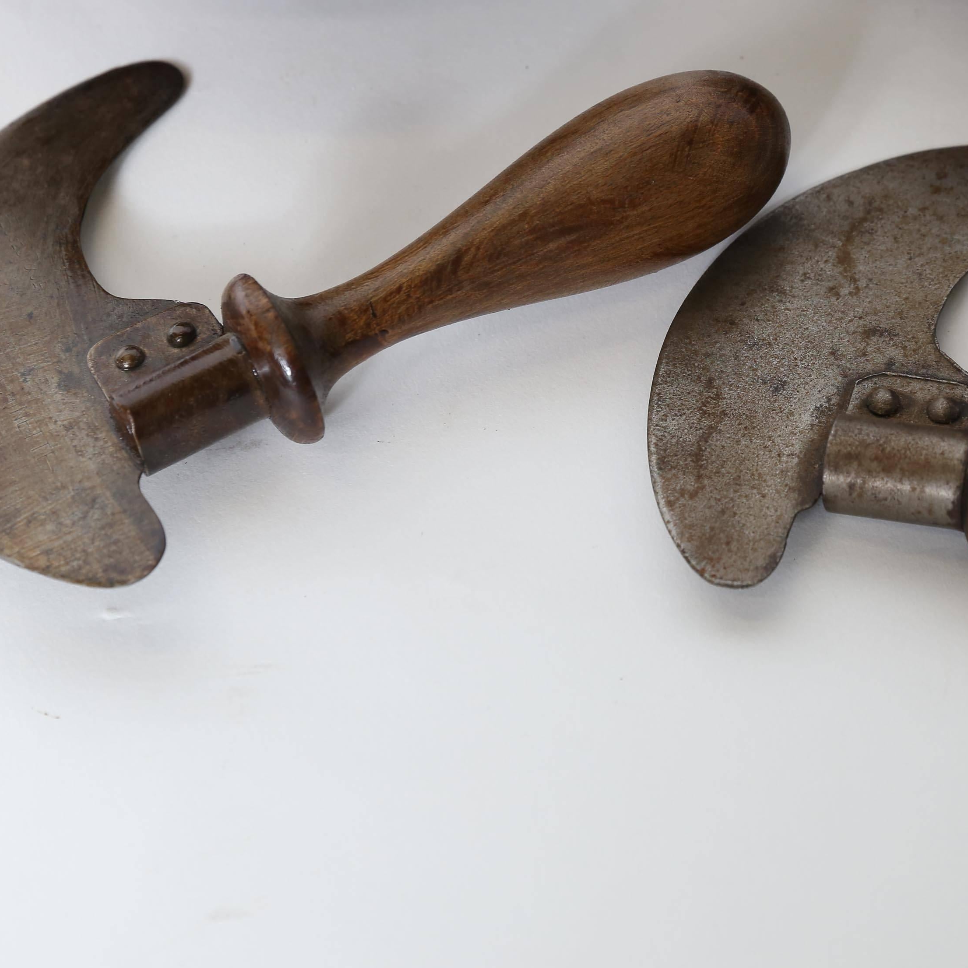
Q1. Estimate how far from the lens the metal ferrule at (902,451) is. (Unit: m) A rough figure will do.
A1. 0.45 metres.

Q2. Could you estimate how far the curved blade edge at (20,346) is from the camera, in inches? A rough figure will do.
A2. 19 inches.

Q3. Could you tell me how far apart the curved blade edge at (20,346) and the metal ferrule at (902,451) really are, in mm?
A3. 198 millimetres.

